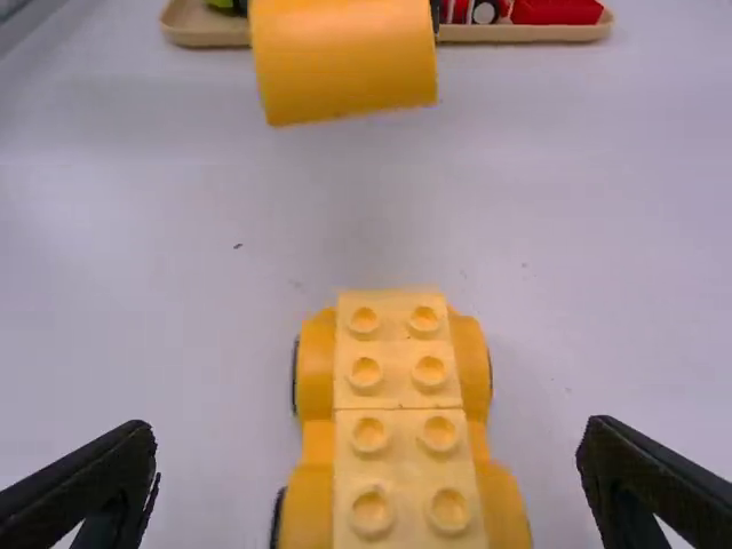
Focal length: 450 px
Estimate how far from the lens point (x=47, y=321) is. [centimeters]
17.4
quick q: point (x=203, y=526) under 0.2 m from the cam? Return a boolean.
true
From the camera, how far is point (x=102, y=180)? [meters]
0.237
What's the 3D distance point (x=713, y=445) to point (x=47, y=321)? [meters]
0.242
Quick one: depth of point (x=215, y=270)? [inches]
7.6
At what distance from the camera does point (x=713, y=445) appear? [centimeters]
14.4
